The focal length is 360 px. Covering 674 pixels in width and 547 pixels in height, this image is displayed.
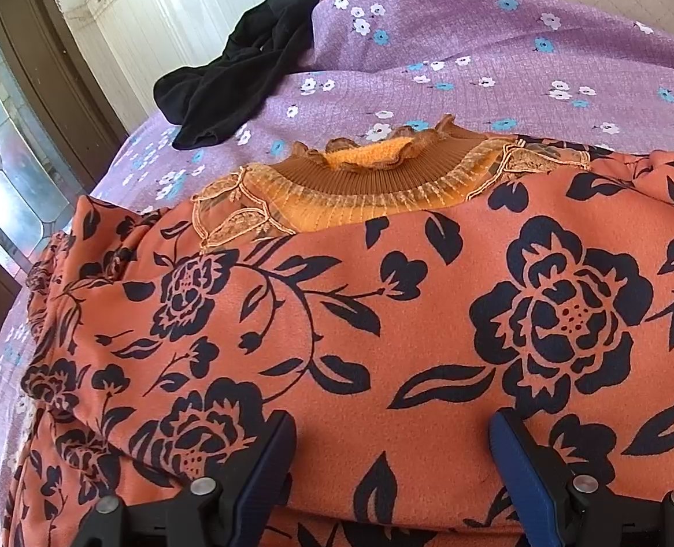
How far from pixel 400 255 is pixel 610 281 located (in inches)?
3.68

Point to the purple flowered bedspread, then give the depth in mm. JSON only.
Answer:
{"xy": [498, 52], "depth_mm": 327}

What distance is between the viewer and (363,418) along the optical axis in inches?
4.65

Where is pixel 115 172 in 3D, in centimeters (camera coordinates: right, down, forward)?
(-44.7, -21.4, 59.3)

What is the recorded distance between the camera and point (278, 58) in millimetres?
465

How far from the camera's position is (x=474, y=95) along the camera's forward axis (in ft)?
0.983

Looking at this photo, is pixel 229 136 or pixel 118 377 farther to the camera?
pixel 229 136

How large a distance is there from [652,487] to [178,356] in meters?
0.213

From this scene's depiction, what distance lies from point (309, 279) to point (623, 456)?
14.8cm

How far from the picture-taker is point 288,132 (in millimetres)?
362

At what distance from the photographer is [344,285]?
0.159 m

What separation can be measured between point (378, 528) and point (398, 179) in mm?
180

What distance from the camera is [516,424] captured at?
3.47 inches

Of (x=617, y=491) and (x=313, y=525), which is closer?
(x=617, y=491)

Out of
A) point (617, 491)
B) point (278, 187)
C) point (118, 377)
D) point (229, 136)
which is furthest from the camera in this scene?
point (229, 136)

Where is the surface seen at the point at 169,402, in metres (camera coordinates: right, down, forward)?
(-0.084, 0.060, 0.152)

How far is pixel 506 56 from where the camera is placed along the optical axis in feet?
1.040

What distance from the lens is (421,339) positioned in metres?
0.131
